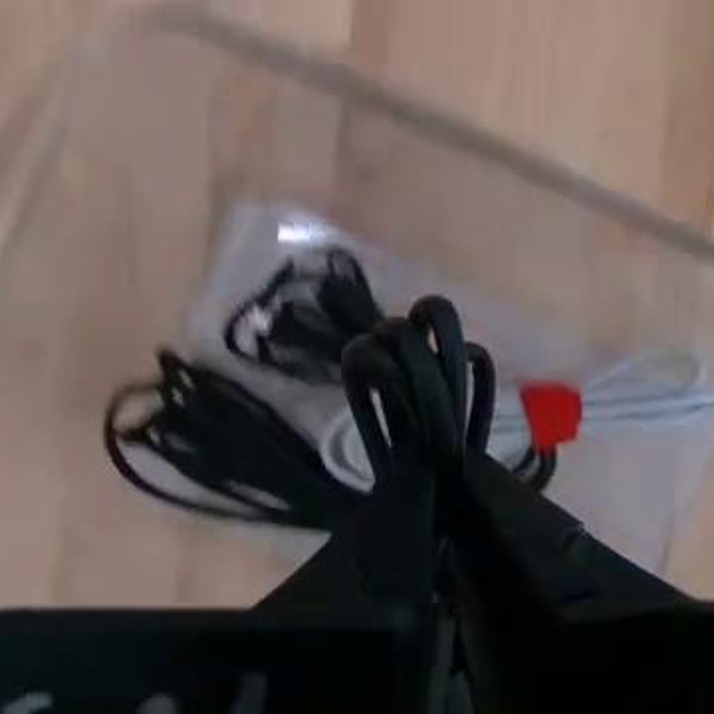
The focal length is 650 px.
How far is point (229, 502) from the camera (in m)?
0.217
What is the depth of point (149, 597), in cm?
23.3
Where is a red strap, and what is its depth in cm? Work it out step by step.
Position in the image: (550, 397)
Endpoints: (547, 383), (562, 443)
Apparent span = sqrt((562 - 547)^2 + (443 - 383)^2) = 62 px
True span: about 1.9 cm
Depth = focal length * true span / apparent span = 650 * 1.9 / 62 = 19.9 cm
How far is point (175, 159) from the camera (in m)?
0.226
